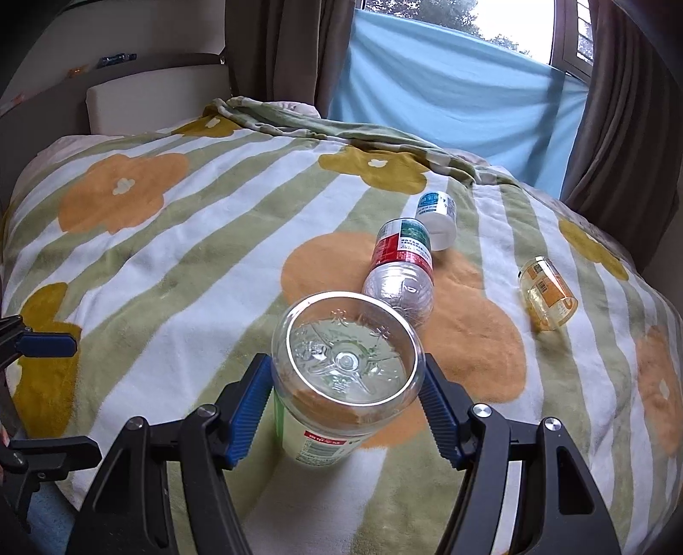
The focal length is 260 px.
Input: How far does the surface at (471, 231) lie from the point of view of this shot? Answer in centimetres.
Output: 38.8 cm
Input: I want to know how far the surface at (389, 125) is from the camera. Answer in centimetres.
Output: 95.5 cm
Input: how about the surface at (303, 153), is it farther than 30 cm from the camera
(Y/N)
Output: Y
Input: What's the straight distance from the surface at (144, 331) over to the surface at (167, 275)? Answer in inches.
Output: 3.4 in
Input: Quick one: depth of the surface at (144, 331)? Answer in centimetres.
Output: 18.5 cm
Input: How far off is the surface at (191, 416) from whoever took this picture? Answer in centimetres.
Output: 6.7 cm
